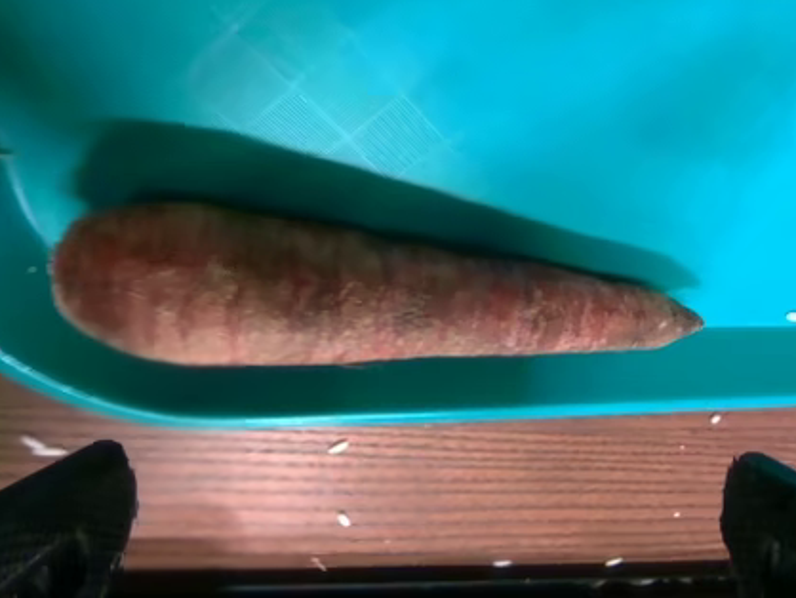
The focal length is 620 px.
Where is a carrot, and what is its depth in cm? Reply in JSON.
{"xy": [202, 284], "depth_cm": 9.6}
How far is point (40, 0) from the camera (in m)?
0.087
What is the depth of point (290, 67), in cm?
9.8
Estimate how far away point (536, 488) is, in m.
0.201
